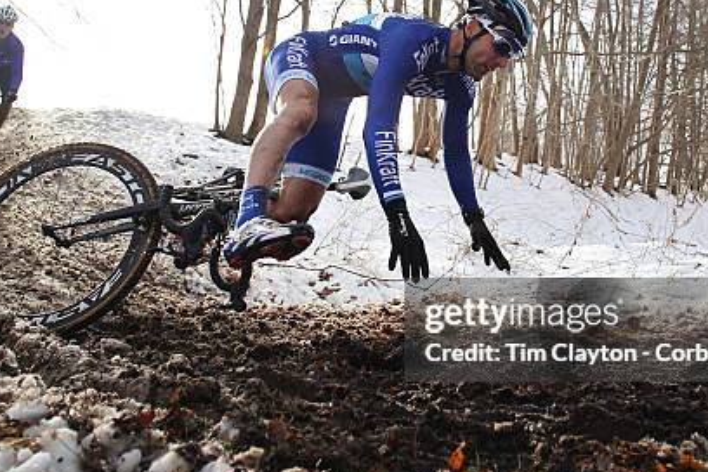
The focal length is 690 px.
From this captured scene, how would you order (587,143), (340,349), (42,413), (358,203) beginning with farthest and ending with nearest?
(587,143)
(358,203)
(340,349)
(42,413)

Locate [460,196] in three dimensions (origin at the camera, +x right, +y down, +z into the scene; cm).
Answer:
(55, -20, 361)

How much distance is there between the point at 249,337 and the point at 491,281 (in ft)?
9.10

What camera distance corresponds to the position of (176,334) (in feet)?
11.3

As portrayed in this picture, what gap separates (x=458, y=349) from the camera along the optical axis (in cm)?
357

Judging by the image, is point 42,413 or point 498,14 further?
point 498,14

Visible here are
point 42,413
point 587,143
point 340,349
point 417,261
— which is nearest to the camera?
point 42,413

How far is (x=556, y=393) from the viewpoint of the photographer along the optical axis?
278 centimetres

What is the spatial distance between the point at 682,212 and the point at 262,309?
1742 centimetres

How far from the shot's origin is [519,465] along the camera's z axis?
6.76 ft

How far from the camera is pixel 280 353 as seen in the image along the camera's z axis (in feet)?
10.8

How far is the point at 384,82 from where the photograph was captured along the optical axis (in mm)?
3100

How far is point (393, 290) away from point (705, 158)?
24.5 metres

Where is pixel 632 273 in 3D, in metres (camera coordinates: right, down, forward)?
(2.38, 0.31, 6.10)

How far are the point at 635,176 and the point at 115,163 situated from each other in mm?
20493

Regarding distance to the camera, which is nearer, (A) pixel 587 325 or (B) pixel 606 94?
(A) pixel 587 325

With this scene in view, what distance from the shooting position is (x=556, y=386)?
289cm

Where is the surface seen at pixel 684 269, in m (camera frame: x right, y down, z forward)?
(2.82, 0.28, 6.13)

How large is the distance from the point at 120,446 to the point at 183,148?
9.07 meters

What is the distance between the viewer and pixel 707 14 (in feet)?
66.0

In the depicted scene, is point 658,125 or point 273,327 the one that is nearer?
point 273,327

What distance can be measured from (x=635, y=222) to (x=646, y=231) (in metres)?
1.26

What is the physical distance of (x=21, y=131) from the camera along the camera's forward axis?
406 inches
